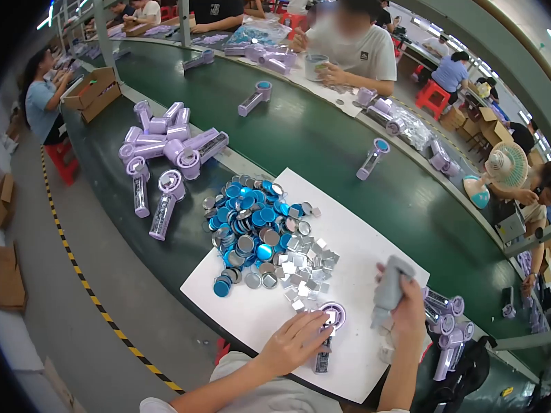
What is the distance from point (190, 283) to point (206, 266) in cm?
5.0

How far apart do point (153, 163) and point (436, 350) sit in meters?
0.927

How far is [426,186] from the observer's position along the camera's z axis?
59.2 centimetres

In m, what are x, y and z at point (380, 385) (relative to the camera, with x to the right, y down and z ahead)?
(0.223, 0.401, 0.298)

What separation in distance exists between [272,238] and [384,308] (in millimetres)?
262

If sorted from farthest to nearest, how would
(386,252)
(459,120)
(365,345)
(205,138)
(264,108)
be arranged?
1. (459,120)
2. (264,108)
3. (205,138)
4. (386,252)
5. (365,345)

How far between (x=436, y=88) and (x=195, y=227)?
121.11 inches

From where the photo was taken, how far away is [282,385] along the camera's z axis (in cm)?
35.4

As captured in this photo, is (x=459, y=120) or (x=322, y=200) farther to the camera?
(x=459, y=120)

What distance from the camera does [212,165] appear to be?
1.655 ft

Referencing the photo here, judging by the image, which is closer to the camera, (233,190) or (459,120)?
(233,190)

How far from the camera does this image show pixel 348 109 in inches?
26.63

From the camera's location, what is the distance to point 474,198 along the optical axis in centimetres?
56.6

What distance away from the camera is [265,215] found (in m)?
0.427

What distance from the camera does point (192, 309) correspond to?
363 millimetres

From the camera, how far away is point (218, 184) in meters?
0.488

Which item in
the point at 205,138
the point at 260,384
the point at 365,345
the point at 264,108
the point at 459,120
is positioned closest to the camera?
the point at 260,384

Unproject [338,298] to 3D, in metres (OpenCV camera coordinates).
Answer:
(0.130, 0.191, 0.397)

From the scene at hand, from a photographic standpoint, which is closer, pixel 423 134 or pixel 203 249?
pixel 203 249

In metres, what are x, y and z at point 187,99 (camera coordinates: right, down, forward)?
(-0.401, -0.479, 0.798)

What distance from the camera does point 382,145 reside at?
0.551m

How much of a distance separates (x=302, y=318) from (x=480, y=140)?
325.1 cm

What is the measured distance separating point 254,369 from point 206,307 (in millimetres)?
150
